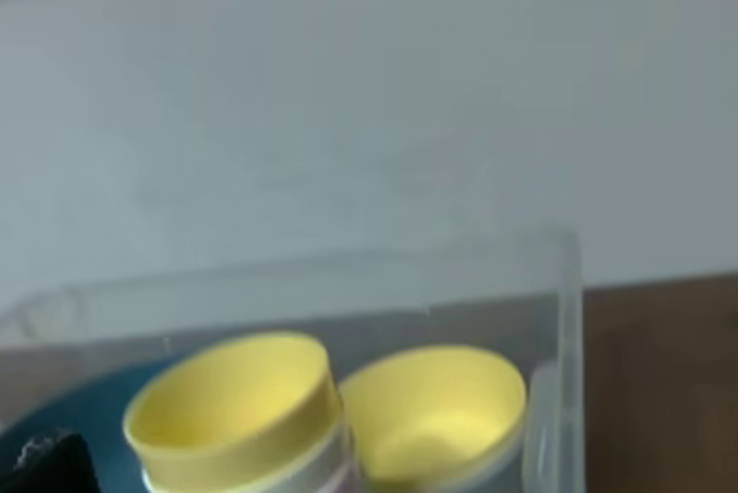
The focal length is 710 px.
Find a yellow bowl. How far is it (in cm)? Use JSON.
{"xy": [235, 413], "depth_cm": 28.0}
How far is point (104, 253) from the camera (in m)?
0.723
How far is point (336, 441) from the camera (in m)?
0.247
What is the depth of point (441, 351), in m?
0.429
